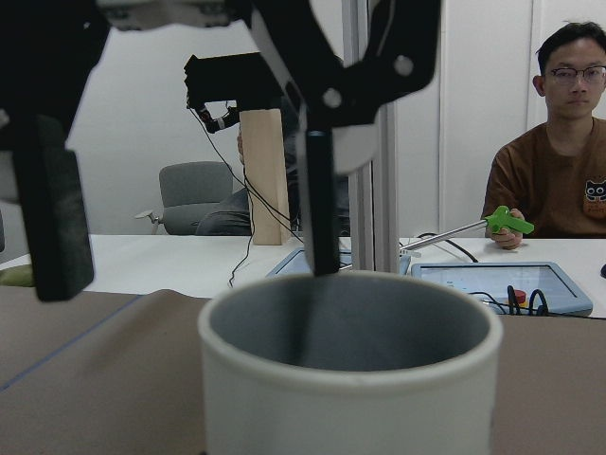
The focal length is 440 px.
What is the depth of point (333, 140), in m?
0.132
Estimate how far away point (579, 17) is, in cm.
206.1
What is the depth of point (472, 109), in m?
2.273
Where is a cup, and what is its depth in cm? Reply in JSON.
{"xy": [350, 362], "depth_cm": 16.2}
